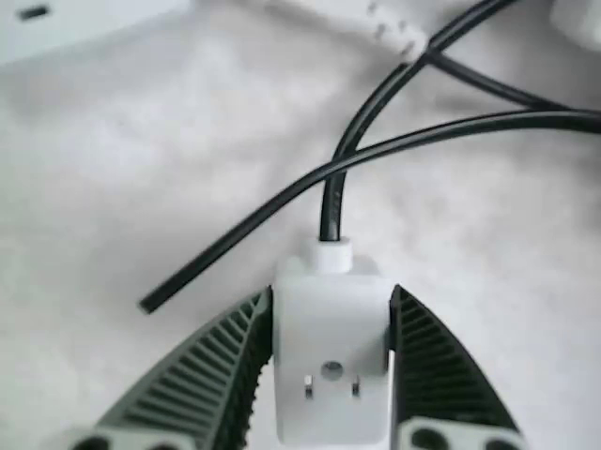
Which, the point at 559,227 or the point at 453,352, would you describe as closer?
the point at 453,352

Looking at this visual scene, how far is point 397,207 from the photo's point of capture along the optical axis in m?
0.128

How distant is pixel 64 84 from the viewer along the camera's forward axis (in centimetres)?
10.9

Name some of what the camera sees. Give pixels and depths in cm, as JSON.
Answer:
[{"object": "white plug", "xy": [330, 360], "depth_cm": 11.0}]

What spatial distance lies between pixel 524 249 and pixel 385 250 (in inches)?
1.76

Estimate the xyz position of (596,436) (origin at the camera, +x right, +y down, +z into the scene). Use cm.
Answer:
(12.7, 9.1, 18.1)

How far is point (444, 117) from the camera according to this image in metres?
0.116

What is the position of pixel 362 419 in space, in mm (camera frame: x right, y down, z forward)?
(16, 51, 112)

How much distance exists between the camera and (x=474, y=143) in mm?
120

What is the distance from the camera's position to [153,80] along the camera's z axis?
109 mm

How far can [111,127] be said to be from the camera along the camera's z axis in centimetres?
11.4

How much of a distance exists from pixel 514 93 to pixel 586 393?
0.428ft

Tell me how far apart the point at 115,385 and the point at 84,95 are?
0.344 feet

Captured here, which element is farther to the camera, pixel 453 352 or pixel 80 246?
pixel 80 246

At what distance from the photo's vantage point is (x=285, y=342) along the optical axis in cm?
10.9

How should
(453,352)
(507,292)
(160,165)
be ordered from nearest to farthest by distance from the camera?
(453,352) → (160,165) → (507,292)

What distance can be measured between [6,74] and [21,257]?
5.5 centimetres

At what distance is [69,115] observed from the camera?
0.113 m
